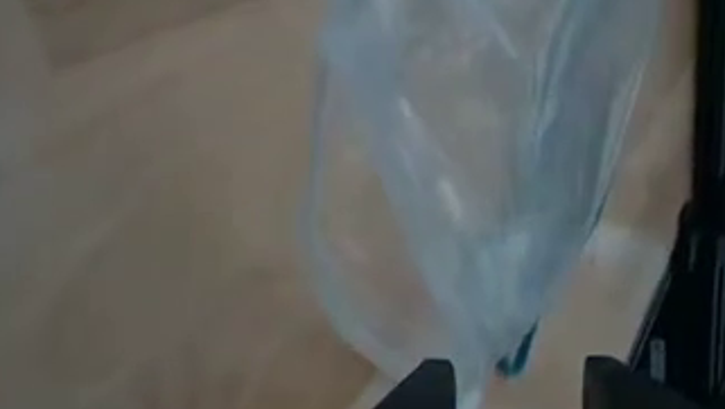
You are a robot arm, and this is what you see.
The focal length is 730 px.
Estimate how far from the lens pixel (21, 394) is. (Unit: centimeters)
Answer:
The depth of pixel (21, 394) is 9.4 centimeters.
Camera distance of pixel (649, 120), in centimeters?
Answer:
Looking through the camera, pixel (649, 120) is about 39.3 centimeters away.
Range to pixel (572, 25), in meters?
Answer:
In camera coordinates, pixel (572, 25) has a depth of 0.270 meters.
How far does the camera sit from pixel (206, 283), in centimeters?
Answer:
The distance between the lens and pixel (206, 283) is 11.8 centimeters.
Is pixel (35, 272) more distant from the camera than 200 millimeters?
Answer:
no
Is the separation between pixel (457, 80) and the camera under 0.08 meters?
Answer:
no
